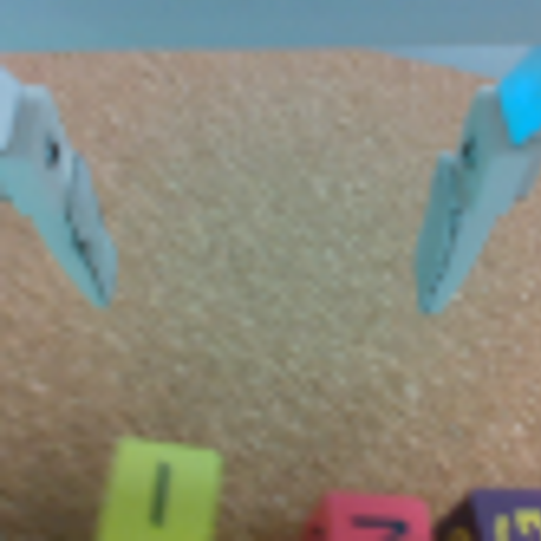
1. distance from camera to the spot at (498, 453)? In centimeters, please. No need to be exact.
29 cm from the camera.
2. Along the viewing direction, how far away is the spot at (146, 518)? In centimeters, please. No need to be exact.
That's 21 cm.
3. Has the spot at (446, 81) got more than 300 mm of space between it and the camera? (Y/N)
Y
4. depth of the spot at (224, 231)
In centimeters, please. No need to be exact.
Approximately 34 cm.
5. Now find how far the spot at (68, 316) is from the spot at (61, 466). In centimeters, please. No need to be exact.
I'd say 7 cm.
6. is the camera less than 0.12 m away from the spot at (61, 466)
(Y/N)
N
